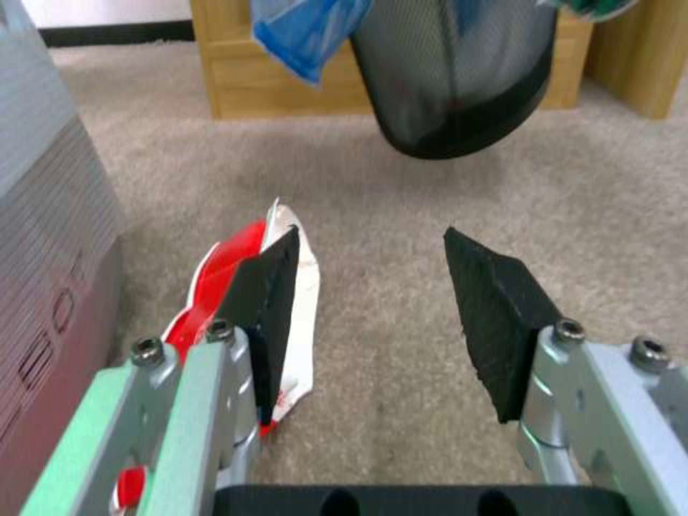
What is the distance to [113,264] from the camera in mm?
247

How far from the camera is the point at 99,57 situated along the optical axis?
105.4 cm

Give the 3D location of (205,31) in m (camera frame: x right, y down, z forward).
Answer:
(-0.228, -0.275, 0.561)

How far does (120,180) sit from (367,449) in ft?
1.45

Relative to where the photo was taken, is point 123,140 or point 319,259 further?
point 123,140

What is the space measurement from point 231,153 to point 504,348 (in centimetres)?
48.0

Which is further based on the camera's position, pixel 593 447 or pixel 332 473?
pixel 332 473

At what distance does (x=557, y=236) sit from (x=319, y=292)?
22.5 centimetres

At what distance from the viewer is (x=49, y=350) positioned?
0.16m

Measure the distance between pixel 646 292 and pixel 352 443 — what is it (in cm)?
24.8

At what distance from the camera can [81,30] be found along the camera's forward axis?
1.18 metres

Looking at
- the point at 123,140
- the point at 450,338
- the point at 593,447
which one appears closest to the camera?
the point at 593,447

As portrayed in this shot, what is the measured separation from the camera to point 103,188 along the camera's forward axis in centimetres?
24.3

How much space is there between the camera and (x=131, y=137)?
22.69 inches

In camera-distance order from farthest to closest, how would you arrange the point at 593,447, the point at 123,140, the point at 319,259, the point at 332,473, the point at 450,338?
the point at 123,140 > the point at 319,259 > the point at 450,338 > the point at 332,473 > the point at 593,447

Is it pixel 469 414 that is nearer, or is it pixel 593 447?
pixel 593 447

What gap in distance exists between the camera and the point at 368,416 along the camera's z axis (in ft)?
0.71

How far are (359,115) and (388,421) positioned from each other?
434 mm

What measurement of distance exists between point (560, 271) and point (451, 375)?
0.13 metres

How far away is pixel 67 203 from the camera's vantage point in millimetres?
198

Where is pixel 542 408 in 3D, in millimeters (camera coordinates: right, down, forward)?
(48, 28, 84)

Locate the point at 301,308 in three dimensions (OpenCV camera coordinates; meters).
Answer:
(-0.033, 0.029, 0.263)

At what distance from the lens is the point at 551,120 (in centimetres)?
50.6
